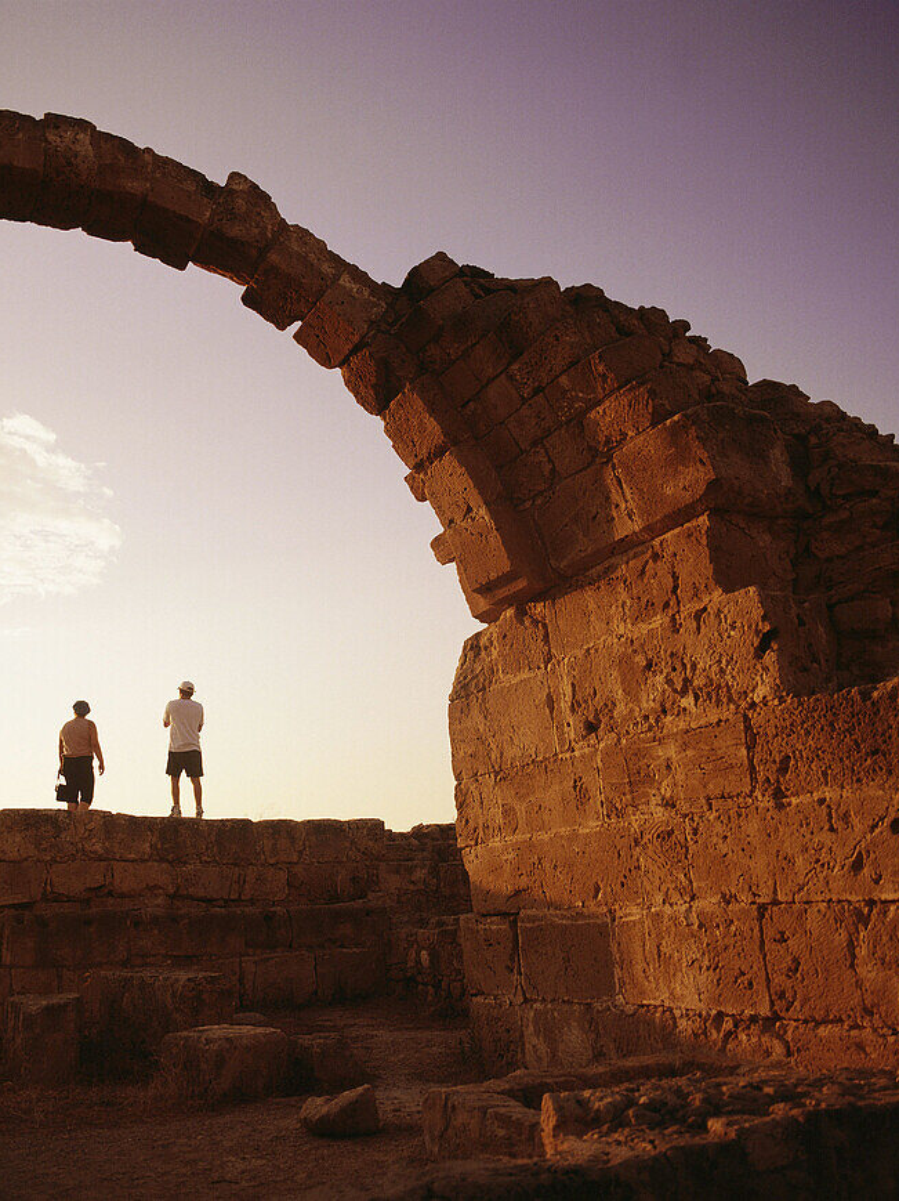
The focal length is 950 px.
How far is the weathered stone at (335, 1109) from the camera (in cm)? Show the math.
Opposite edges: (300, 1120), (377, 1107)
Real span ≈ 32.1 cm
Span in the image = sqrt((377 - 300)^2 + (1120 - 1107)^2) = 78 px
Distance = focal length * real span / span in the image = 950 * 32.1 / 78 = 391.0 cm
